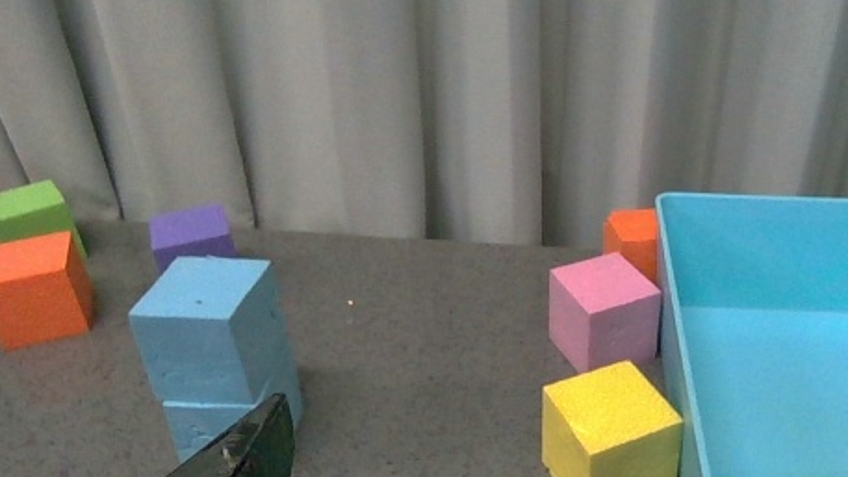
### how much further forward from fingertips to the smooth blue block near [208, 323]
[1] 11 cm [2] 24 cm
[2]

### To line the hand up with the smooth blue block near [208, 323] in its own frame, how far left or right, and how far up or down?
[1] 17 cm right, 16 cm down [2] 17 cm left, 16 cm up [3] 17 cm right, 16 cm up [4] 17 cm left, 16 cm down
[4]

